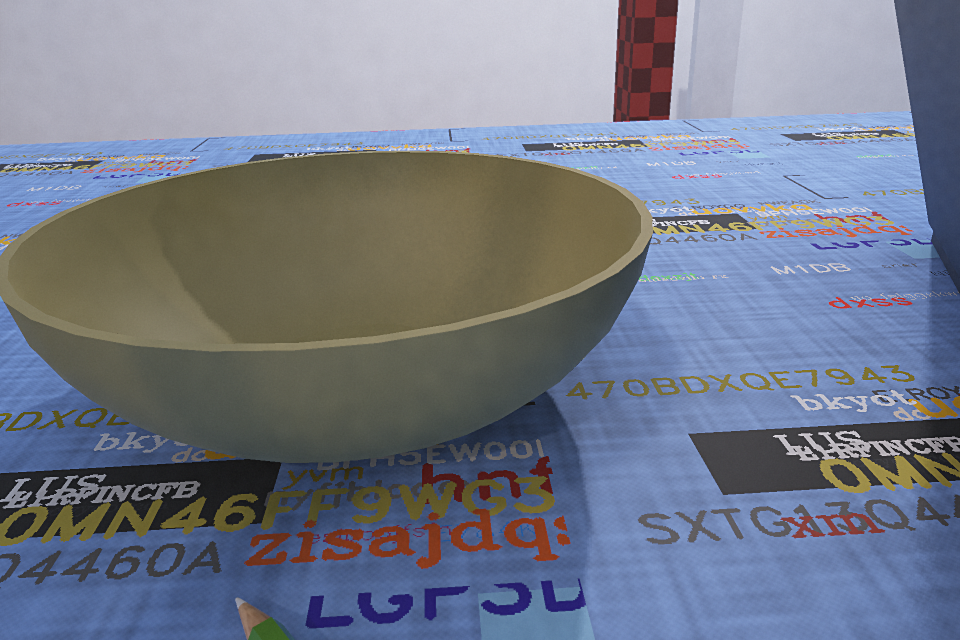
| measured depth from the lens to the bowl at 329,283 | 0.9 feet |
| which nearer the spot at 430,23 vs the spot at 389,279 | the spot at 389,279 |
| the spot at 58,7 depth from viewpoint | 7.1 feet |
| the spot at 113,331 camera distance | 0.7 feet |
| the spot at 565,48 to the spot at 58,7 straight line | 4.9 feet |
